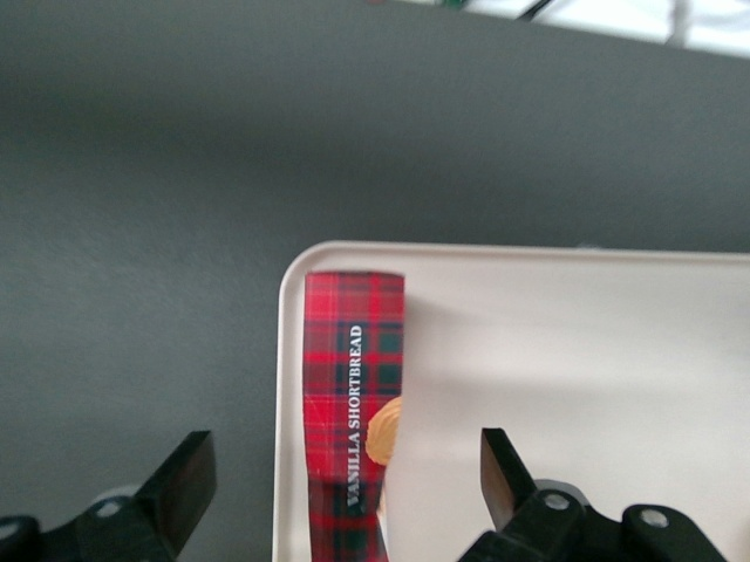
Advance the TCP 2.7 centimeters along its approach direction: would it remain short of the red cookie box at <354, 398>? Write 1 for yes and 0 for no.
0

